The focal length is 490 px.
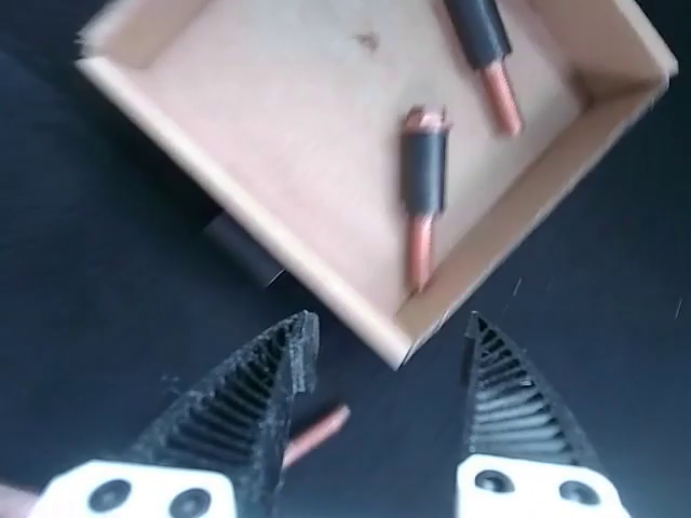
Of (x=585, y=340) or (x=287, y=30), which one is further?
(x=585, y=340)

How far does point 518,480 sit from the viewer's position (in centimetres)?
8.1

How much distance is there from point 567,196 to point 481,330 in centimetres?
14.2

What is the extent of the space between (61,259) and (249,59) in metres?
0.117

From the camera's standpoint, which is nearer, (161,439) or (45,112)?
(161,439)

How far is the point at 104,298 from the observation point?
0.708 feet

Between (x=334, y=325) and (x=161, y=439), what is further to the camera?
(x=334, y=325)

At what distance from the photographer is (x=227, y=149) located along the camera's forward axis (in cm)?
21.1

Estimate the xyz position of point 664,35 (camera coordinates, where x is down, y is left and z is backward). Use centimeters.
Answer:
(-10.3, -15.5, -23.3)

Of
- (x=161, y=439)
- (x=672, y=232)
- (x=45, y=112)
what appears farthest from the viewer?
(x=672, y=232)

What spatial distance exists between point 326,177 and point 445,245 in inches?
2.52

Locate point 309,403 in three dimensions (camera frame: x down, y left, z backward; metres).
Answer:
(0.072, 0.015, -0.234)

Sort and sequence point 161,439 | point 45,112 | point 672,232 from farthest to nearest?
point 672,232 → point 45,112 → point 161,439

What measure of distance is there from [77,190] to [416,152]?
0.145m

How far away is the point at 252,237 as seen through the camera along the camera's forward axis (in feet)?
0.661

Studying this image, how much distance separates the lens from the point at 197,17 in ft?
0.654

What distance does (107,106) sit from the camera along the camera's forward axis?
0.204 metres

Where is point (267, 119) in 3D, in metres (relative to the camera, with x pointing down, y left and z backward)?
(-0.057, 0.031, -0.211)

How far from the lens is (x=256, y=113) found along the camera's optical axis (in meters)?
0.210

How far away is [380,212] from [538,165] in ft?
0.250

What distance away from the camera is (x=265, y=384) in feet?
0.339

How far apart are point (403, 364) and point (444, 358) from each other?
21 mm

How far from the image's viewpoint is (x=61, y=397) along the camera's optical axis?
220 millimetres
